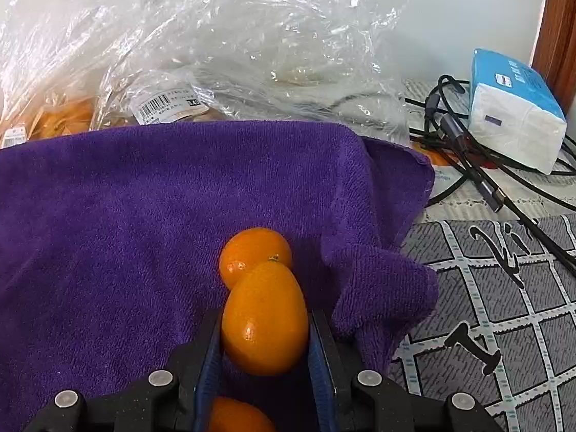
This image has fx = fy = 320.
Query: Picture-wise, is the large orange at 265,325 up or down from the purple towel at 100,235? Answer in JSON.
Result: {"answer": "down"}
Query: To place the purple towel at 100,235 at the horizontal centre of the image, should we move it left or right? Answer in JSON.
Result: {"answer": "right"}
Query: With the purple towel at 100,235 as reference, answer right or left: where is the large orange at 265,325 in the image? Answer in JSON.
Result: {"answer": "right"}
